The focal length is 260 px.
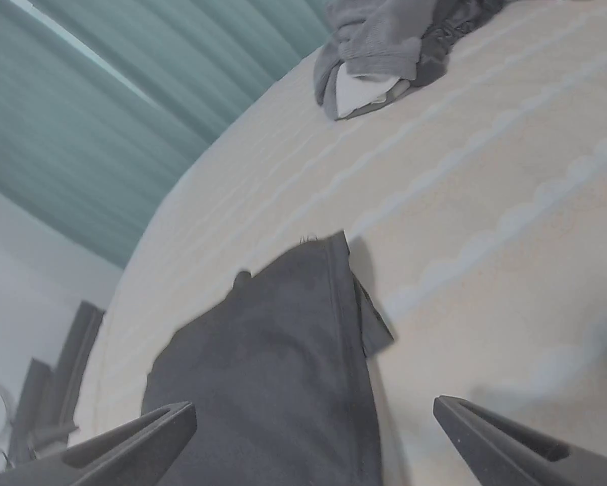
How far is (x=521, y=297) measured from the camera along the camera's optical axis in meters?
0.104

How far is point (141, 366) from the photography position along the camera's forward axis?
0.381m

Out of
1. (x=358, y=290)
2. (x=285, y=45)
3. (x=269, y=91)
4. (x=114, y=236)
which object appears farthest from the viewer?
(x=114, y=236)

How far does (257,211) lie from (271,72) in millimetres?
1363

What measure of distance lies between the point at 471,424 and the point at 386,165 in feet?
0.702

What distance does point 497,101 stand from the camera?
180 mm

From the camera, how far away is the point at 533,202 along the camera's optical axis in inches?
4.80

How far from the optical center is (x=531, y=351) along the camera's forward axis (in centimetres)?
8.8

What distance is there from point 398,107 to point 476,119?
111 millimetres

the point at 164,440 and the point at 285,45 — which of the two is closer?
the point at 164,440

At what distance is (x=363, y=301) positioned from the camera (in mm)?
159

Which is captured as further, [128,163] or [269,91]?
[128,163]

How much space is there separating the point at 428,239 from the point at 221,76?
1.621 meters

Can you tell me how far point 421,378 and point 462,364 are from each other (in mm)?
22

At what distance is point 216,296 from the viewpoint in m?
0.311

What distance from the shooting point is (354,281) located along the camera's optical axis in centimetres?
16.8

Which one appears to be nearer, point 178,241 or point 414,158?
point 414,158

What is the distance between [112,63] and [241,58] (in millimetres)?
779

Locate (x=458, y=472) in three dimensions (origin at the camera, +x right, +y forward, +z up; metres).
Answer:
(0.069, 0.077, -0.098)

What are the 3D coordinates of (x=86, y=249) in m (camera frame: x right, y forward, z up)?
(-2.103, 2.104, -0.008)

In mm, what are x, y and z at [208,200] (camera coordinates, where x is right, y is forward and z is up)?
(-226, 608, 104)

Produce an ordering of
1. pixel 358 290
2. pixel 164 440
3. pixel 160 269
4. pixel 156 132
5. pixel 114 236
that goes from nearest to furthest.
1. pixel 164 440
2. pixel 358 290
3. pixel 160 269
4. pixel 156 132
5. pixel 114 236

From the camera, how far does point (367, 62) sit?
0.264m
